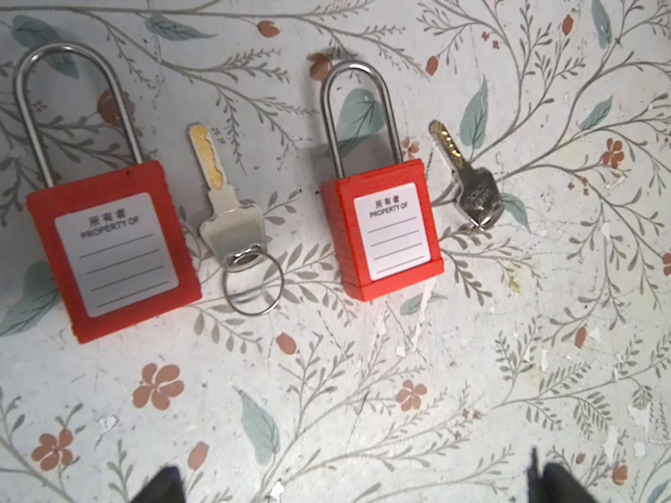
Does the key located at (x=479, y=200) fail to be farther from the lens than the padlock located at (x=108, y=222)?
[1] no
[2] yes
1
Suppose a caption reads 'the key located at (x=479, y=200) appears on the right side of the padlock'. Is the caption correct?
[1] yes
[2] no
1
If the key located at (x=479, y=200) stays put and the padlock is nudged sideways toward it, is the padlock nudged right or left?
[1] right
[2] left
1
